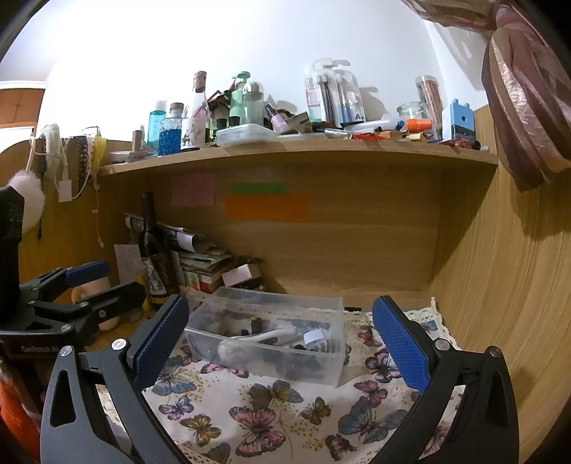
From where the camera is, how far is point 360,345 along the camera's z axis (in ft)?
1.17

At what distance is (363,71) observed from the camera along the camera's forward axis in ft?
1.28

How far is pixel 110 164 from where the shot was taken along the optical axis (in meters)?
0.38

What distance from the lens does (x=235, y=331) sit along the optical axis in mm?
414

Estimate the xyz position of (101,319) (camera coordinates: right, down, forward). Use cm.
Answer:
(-10.8, 5.0, 9.4)

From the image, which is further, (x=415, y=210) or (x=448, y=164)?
(x=415, y=210)

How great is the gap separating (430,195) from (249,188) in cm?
42.3

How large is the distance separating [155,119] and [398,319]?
1.879 feet

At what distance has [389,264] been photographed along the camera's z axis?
469 millimetres

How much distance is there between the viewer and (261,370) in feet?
0.97

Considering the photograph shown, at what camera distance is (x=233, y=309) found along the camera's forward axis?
46.7 cm

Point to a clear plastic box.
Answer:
(332, 357)

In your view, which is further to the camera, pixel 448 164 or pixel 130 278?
pixel 130 278

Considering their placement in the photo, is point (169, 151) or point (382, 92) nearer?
point (169, 151)

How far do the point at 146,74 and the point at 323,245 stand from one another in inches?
32.85

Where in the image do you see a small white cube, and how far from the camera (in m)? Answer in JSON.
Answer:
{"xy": [314, 337], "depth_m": 0.345}

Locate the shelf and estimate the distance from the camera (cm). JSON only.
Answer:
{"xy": [300, 148], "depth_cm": 25.9}

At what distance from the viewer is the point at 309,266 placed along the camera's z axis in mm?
521

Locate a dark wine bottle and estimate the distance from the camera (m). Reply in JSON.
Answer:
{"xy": [155, 257], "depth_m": 0.402}

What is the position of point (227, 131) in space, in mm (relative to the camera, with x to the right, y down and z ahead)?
(-68, -135, 255)

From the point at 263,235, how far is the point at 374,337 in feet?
1.12

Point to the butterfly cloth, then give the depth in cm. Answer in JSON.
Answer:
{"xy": [271, 418], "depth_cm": 22.1}
